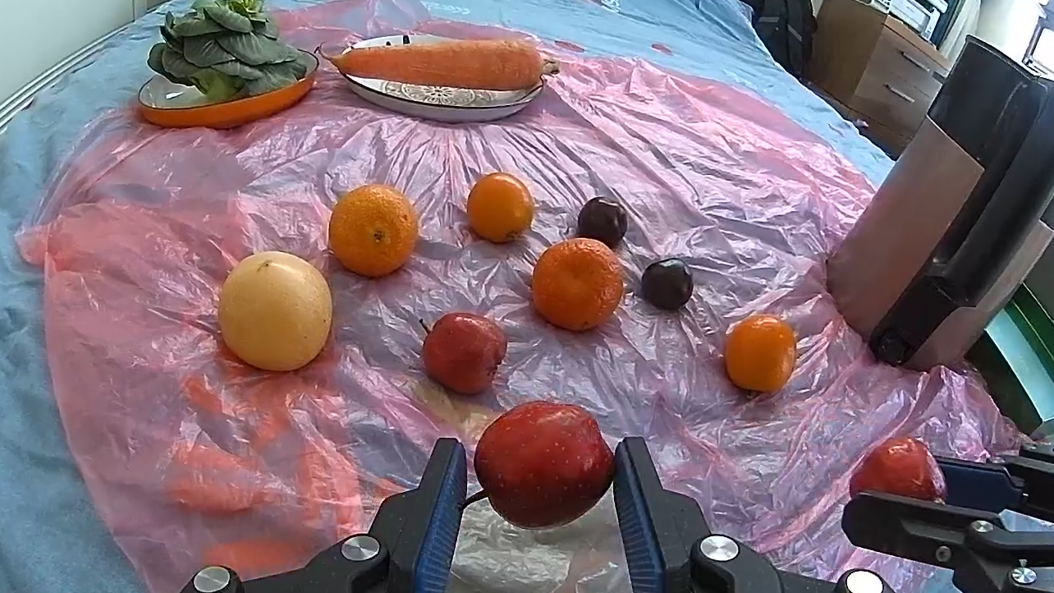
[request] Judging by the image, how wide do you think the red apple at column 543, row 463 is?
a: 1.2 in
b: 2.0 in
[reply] a: 1.2 in
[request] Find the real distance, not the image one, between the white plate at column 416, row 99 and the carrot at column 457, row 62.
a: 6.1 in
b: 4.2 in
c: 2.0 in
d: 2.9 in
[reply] c: 2.0 in
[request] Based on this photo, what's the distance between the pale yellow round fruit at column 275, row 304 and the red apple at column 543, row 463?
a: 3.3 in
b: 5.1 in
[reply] b: 5.1 in
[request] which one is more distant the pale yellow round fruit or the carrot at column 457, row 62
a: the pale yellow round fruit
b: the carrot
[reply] b: the carrot
